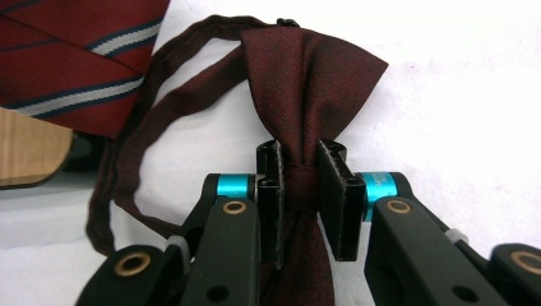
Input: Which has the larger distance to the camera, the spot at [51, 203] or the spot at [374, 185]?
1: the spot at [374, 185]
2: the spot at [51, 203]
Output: 2: the spot at [51, 203]
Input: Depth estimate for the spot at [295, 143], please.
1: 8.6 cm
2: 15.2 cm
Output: 1: 8.6 cm
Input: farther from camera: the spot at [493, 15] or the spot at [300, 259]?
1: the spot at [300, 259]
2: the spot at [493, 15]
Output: 2: the spot at [493, 15]
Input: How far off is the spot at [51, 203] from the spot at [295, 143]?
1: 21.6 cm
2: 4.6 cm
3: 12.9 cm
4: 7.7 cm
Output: 3: 12.9 cm
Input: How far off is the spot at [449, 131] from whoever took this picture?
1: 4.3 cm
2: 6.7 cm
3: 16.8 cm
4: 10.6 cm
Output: 4: 10.6 cm
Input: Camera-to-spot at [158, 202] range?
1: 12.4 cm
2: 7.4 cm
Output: 1: 12.4 cm
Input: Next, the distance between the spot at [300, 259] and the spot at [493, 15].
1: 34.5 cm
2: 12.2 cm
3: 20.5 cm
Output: 2: 12.2 cm
